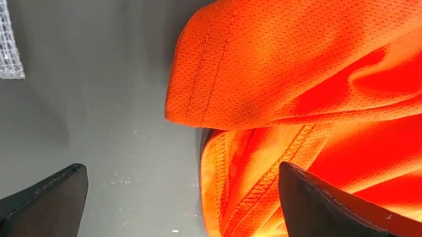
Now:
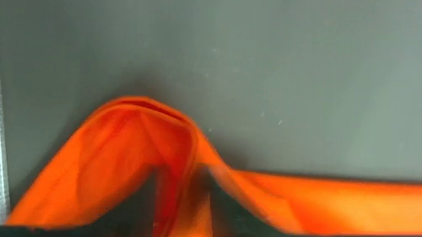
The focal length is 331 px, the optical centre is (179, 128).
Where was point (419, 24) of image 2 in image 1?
out of view
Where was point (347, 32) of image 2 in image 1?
out of view
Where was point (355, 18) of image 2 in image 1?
out of view
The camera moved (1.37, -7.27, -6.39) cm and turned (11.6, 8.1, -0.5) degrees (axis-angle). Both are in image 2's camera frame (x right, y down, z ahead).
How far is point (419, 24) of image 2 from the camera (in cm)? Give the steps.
In image 1: out of view, so can't triangulate
Estimated depth ~ 19.4 cm
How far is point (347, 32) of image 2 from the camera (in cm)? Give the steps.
In image 1: out of view, so can't triangulate
Estimated depth ~ 18.3 cm
